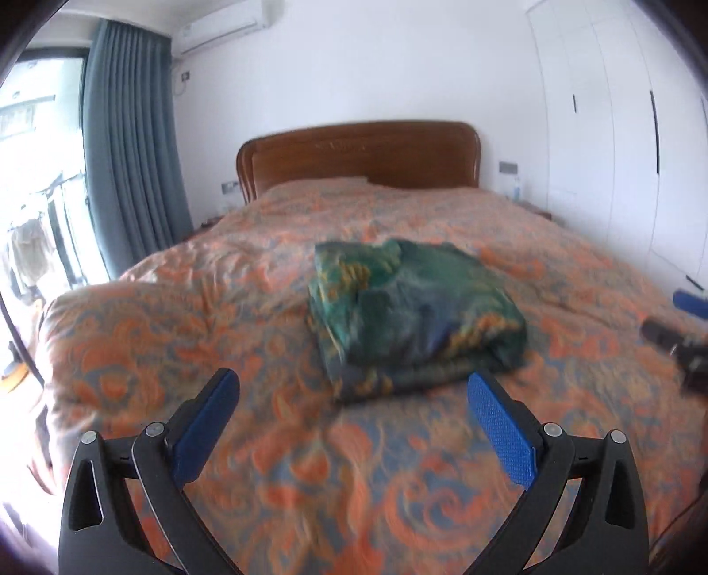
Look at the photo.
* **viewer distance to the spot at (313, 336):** 41.9 centimeters.
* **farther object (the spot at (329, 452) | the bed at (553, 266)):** The bed at (553, 266).
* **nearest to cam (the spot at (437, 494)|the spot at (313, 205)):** The spot at (437, 494).
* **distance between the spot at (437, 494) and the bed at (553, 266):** 61.0 centimeters.
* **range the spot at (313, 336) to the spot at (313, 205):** 111.9 centimeters.
